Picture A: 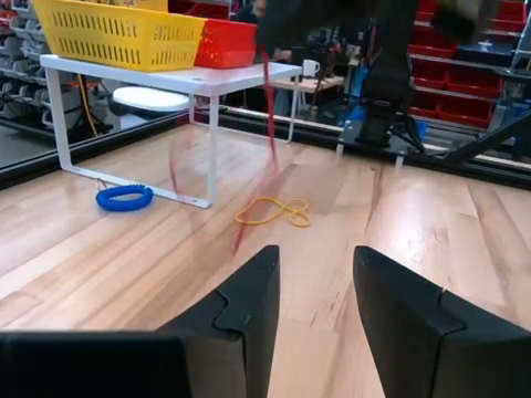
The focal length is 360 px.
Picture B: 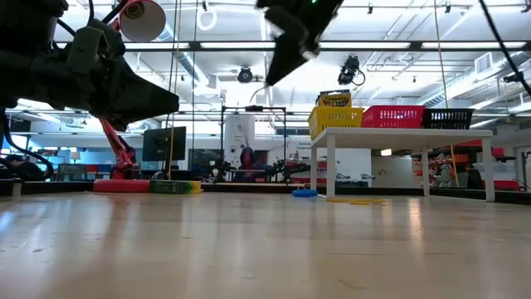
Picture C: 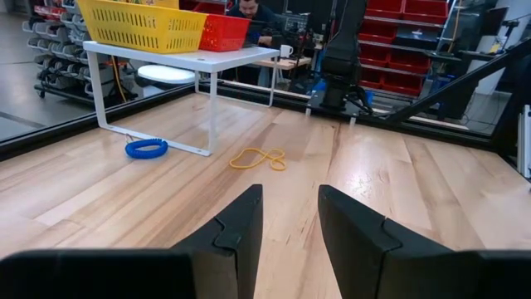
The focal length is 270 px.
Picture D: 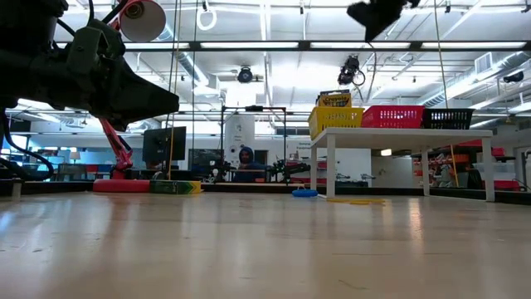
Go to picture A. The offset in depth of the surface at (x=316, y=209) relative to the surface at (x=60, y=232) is 91 millimeters.
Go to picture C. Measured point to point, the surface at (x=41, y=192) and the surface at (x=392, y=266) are 361 millimeters apart.
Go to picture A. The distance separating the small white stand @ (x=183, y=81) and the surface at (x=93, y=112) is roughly 2749 millimeters.
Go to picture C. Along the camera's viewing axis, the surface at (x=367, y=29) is 3807 millimeters out.
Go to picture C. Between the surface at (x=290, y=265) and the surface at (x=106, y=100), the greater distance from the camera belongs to the surface at (x=106, y=100).
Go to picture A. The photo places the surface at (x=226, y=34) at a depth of 446 millimeters.
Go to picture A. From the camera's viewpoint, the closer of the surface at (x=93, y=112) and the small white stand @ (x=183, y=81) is the small white stand @ (x=183, y=81).
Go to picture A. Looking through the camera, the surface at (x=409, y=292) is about 72 millimeters away.
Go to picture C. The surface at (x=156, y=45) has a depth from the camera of 358 millimeters.
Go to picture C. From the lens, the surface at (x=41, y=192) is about 291 millimeters away.
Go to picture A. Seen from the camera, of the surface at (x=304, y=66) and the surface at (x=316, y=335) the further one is the surface at (x=304, y=66).
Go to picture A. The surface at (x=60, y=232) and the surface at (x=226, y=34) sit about 294 millimeters from each other.
